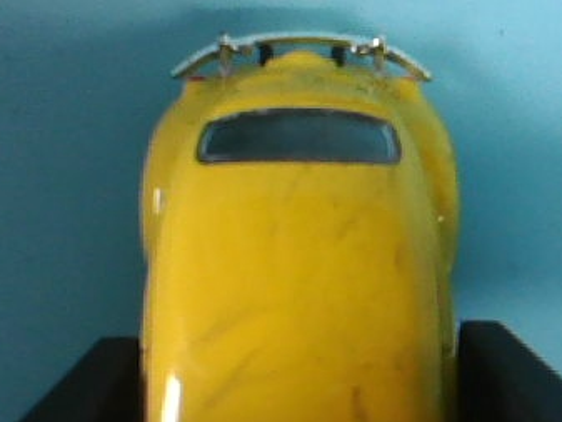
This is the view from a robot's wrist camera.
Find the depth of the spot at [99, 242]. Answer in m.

0.146 m

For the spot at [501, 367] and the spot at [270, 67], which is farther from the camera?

The spot at [270, 67]

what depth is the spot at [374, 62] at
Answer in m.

0.137 m

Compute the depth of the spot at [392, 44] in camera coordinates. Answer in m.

0.143 m

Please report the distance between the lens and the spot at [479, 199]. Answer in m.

0.143 m

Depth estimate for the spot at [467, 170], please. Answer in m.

0.143 m

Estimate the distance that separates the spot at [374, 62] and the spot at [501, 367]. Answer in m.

0.060 m

